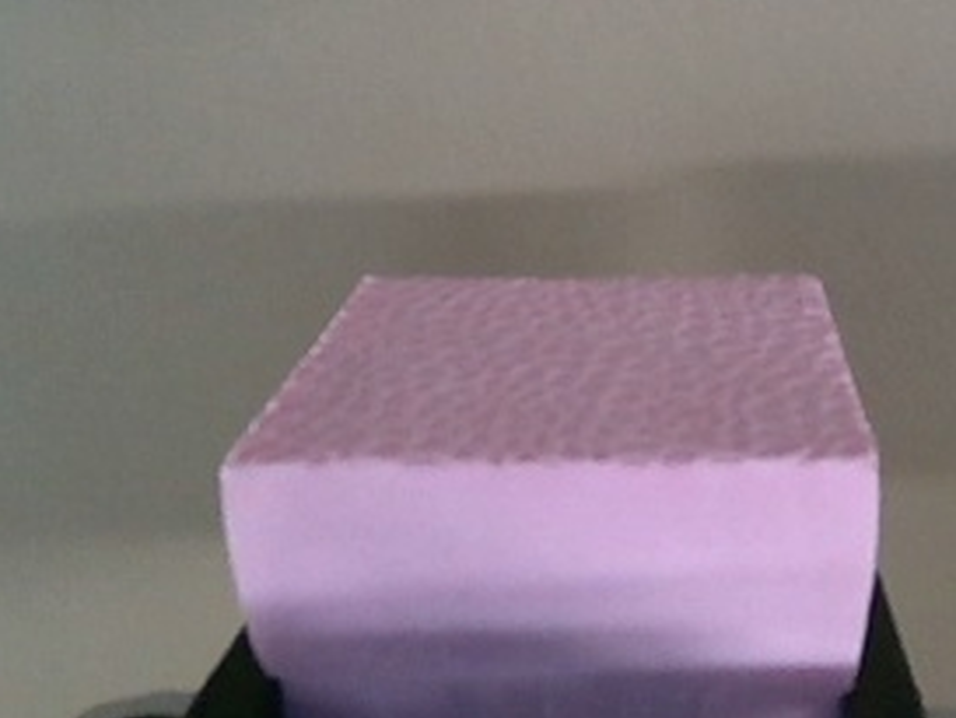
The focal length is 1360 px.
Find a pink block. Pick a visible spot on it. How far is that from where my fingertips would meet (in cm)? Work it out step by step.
Where the fingertips would meet: at (580, 671), depth ≈ 16.4 cm
Pink block: at (551, 520), depth ≈ 11.8 cm
Forward = object depth − fingertip depth = 11.8 − 16.4 = -4.6 cm
Right of the fingertips ≈ 0.0 cm
Down from the fingertips ≈ -3.1 cm
Total distance = √(forward² + right² + down²) = √((-4.6)² + 0.0² + (-3.1)²) = 5.5 cm
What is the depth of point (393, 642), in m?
0.121
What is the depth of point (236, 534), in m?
0.119
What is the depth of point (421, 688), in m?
0.122
